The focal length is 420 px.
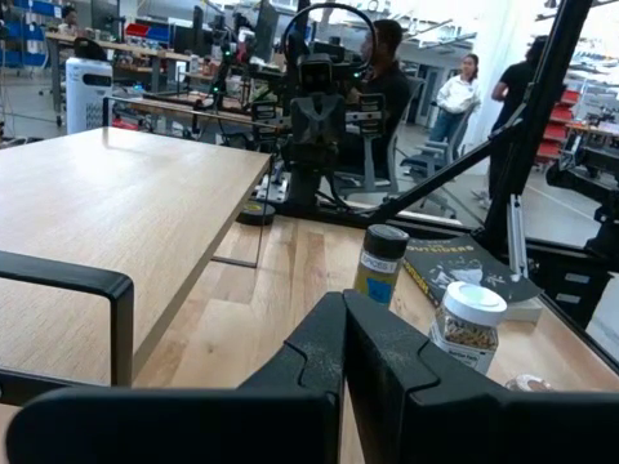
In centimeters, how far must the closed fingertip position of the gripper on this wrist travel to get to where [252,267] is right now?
43.8

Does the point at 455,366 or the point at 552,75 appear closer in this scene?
the point at 455,366

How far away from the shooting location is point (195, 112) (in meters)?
2.18

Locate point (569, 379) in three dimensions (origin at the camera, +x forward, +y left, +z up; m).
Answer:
(0.421, -0.264, -0.150)

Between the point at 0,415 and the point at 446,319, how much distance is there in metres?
0.31

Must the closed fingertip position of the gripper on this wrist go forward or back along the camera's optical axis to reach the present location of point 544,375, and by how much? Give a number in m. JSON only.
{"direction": "forward", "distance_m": 0.309}

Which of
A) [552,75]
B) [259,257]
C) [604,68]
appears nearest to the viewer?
[259,257]

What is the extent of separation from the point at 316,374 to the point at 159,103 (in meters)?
2.38

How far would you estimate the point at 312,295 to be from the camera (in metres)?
0.49

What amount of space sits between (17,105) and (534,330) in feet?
17.05

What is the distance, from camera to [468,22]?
12.348ft

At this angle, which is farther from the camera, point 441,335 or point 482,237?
point 482,237

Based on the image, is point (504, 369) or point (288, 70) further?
point (288, 70)

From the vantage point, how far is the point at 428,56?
3.96 m

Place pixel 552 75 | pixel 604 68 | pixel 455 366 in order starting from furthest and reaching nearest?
pixel 604 68, pixel 552 75, pixel 455 366

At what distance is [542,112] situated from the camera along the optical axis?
2.301 feet

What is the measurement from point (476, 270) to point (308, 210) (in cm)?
30.2

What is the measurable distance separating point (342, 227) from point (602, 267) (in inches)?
20.26

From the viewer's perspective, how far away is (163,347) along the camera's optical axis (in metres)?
0.36

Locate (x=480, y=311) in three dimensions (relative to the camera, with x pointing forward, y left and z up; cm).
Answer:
(29.7, -12.2, -5.7)

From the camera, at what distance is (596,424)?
0.03 meters

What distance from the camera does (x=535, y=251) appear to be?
0.79 meters

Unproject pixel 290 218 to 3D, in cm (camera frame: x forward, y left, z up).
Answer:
(74.9, 3.4, 2.4)

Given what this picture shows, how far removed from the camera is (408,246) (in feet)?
2.20

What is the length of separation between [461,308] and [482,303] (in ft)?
0.06

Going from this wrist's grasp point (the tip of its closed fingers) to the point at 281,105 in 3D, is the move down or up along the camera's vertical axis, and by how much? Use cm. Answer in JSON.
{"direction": "up", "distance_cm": 19.9}

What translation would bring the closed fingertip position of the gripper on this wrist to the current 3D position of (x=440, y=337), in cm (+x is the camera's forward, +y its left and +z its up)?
(20.7, -9.0, -6.0)
